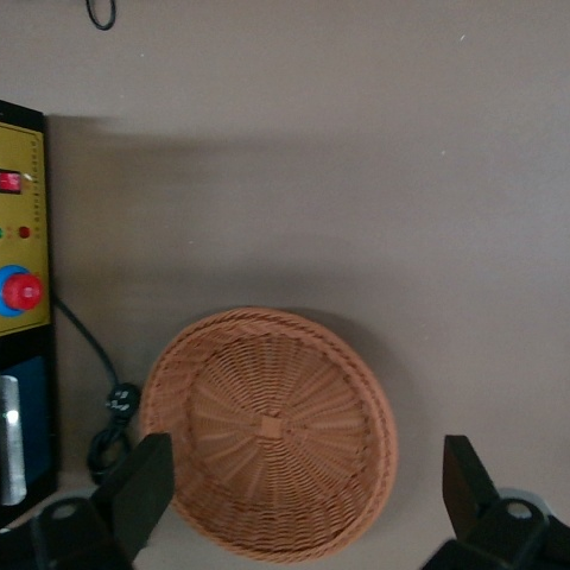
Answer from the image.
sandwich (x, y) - Not in this picture
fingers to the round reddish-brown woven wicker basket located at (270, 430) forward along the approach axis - 0.351 m
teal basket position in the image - Not found
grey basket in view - No
